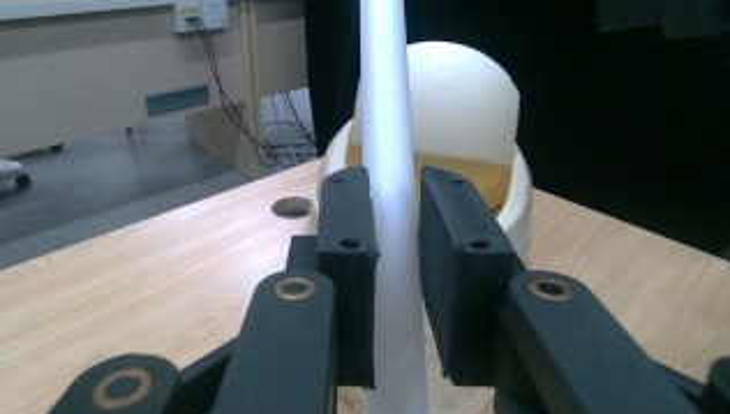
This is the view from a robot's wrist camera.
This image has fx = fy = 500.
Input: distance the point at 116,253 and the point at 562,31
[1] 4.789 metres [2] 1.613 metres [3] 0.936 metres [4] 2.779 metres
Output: [3] 0.936 metres
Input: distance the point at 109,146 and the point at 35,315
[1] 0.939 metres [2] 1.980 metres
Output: [2] 1.980 metres
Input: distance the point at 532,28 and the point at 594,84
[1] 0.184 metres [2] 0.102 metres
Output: [1] 0.184 metres
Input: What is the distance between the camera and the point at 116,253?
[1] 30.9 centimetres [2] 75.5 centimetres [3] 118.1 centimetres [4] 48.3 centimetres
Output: [4] 48.3 centimetres
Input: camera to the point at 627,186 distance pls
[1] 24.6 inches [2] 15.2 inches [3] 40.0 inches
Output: [3] 40.0 inches
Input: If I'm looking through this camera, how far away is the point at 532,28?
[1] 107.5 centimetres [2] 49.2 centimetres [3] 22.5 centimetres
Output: [1] 107.5 centimetres
